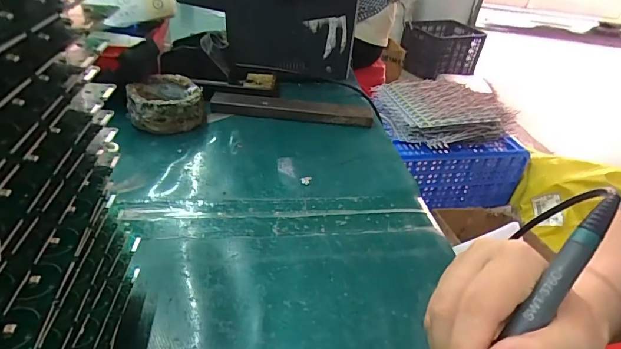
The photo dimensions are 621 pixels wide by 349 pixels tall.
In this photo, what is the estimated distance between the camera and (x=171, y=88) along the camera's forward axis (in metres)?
0.49

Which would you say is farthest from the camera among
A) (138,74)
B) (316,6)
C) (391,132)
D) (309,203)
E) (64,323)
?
(391,132)

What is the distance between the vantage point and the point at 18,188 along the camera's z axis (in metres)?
0.21

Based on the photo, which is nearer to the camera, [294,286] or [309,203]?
[294,286]

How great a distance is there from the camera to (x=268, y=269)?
1.019ft

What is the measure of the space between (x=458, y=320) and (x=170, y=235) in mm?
236

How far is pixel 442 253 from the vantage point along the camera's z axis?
337mm

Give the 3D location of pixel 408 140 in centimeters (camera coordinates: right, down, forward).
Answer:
(27.7, -9.6, 111.7)

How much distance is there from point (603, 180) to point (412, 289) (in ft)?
3.42

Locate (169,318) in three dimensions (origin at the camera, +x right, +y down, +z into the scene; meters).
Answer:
(-0.096, 0.098, 0.270)

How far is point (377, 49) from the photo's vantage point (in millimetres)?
1415

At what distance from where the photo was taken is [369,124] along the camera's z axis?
1.674 feet

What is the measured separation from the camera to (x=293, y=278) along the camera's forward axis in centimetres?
30.6

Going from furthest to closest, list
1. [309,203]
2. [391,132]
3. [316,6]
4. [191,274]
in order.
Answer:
[391,132] → [316,6] → [309,203] → [191,274]

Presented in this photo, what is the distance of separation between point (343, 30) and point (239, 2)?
15.5 centimetres

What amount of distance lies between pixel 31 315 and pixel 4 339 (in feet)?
0.04

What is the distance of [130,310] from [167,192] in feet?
0.42

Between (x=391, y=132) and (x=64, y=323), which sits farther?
(x=391, y=132)

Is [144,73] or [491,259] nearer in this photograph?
[491,259]

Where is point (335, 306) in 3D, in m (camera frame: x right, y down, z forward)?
(0.018, 0.097, 0.290)

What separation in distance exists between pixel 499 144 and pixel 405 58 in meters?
1.35

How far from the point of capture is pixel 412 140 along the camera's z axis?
3.656 feet

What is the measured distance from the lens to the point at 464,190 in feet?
3.91
